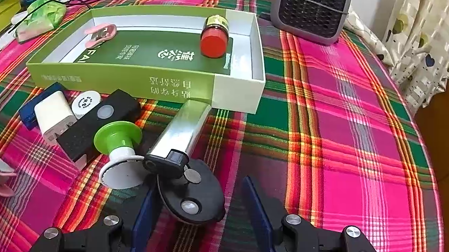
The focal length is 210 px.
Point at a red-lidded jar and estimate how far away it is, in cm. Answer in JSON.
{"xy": [214, 36], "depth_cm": 19.7}
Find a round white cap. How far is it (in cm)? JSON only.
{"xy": [85, 103], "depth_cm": 14.9}
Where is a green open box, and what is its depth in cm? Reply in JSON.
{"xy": [119, 82], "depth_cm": 16.5}
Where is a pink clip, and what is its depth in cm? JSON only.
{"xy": [100, 33], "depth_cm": 22.9}
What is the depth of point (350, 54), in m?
0.271
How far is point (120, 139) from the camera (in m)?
0.121
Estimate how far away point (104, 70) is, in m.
0.156
